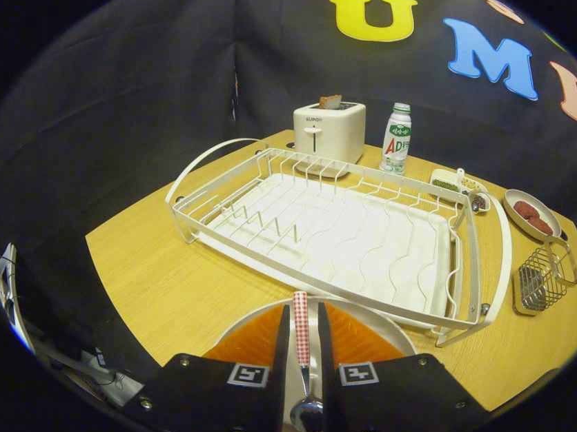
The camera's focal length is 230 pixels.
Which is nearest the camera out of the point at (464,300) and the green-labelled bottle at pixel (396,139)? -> The point at (464,300) is closer to the camera.
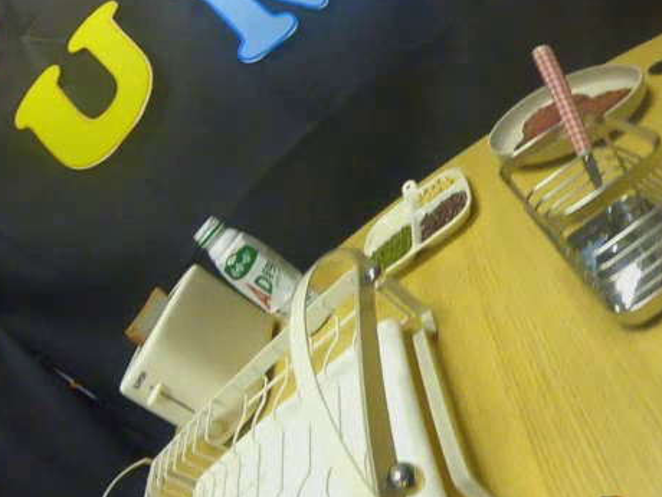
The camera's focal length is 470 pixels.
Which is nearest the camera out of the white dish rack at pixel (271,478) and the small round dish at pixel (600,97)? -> The white dish rack is closer to the camera.
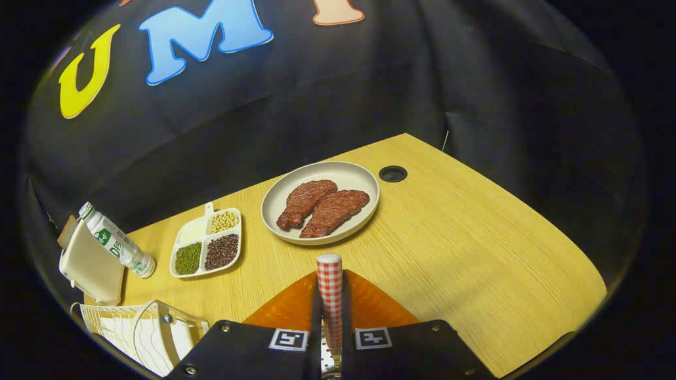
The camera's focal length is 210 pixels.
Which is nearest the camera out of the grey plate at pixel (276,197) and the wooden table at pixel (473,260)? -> The wooden table is closer to the camera.
